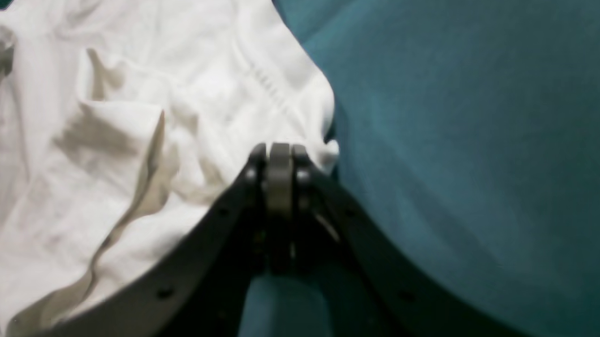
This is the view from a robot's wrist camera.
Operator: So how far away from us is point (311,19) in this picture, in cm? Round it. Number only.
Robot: 17
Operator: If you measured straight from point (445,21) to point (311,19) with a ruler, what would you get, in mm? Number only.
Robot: 68
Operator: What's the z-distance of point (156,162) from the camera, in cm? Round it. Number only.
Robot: 16
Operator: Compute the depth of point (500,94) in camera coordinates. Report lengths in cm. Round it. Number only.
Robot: 13
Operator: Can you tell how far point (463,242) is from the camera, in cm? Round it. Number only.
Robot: 12
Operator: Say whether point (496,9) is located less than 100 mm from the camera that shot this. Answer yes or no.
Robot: No.
